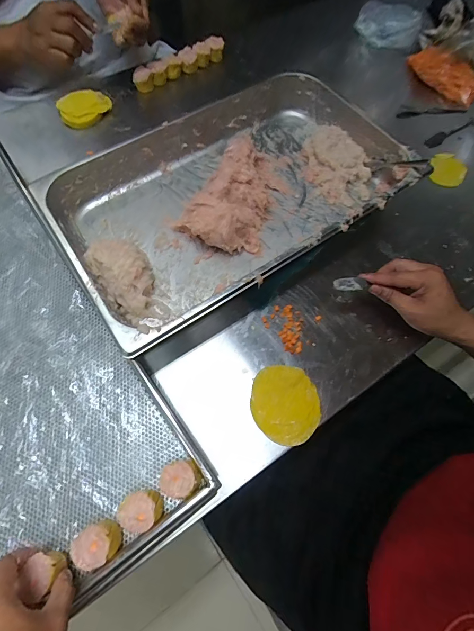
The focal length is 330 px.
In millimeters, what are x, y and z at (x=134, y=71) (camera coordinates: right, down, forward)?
(-204, -486, 659)

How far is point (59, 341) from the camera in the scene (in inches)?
16.78

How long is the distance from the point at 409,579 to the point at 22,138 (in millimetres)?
848

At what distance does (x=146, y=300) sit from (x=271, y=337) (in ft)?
0.601

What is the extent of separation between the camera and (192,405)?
0.471 meters

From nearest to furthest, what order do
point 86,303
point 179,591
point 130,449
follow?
point 130,449 < point 86,303 < point 179,591

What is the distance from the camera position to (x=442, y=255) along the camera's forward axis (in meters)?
0.533

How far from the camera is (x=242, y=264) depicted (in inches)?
20.09

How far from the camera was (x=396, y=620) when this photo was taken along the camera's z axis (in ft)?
0.888

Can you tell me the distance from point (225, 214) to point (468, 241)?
40.5 cm

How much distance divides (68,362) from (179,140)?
0.405 meters

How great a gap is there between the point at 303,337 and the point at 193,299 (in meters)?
0.167

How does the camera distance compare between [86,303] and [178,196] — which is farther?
[178,196]

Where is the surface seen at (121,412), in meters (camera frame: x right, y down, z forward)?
(-0.138, 0.116, 0.395)

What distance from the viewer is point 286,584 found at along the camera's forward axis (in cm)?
39.4

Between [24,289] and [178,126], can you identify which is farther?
[178,126]

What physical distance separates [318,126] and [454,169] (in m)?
0.262

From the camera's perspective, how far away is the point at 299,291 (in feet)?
1.635

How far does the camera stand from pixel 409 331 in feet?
1.547

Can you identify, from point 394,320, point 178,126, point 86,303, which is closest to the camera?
point 86,303

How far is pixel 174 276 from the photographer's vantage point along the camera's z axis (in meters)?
0.500

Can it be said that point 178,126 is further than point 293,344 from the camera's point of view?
Yes

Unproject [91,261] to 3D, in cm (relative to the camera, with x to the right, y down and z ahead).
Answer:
(-20.6, -7.6, 46.8)
